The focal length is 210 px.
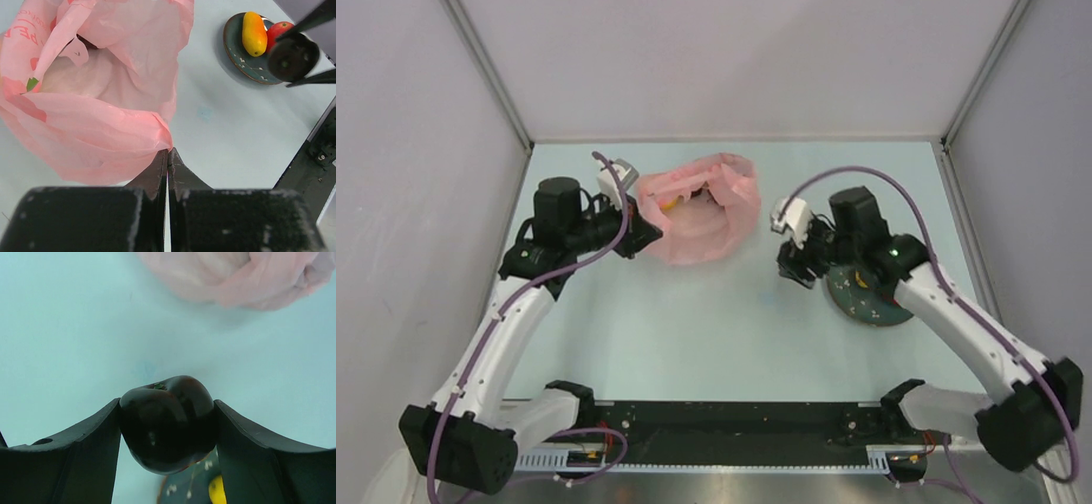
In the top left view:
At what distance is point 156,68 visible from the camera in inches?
13.73

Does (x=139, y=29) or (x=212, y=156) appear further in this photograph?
(x=212, y=156)

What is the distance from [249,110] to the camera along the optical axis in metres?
0.495

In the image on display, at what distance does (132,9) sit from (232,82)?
30.0 cm

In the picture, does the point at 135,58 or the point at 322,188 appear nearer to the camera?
the point at 135,58

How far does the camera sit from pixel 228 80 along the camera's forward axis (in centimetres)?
50.2

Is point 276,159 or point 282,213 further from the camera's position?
point 276,159

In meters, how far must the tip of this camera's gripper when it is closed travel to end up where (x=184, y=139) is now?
0.278

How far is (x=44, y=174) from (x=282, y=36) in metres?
0.418

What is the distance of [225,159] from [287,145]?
18.3cm

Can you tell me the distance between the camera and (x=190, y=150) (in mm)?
423

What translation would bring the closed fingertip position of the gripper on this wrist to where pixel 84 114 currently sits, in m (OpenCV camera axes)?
(-0.063, -0.028, 0.005)

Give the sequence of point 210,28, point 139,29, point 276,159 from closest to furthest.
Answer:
point 139,29 → point 276,159 → point 210,28

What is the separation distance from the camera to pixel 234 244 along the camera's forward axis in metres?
0.030

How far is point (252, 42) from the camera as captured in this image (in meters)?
0.497

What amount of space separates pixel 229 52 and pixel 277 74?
0.229 metres

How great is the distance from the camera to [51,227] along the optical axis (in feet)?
0.101

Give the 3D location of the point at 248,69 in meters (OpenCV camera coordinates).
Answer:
(0.196, -0.146, 0.512)

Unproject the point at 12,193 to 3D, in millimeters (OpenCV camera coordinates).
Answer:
(-246, 104, 318)

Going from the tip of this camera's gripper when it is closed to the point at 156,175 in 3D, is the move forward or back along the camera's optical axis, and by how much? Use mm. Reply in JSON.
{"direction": "back", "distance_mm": 57}

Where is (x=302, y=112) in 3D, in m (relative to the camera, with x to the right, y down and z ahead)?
(0.353, -0.040, 0.543)

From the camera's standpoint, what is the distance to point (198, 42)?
50.9 centimetres

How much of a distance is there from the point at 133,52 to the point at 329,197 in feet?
1.794

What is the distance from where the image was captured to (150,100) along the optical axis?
393mm

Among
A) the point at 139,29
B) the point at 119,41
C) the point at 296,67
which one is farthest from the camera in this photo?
the point at 119,41

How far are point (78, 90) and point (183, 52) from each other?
257 mm

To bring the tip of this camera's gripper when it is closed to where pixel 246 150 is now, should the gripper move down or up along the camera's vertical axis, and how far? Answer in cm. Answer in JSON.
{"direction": "down", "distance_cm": 3.3}
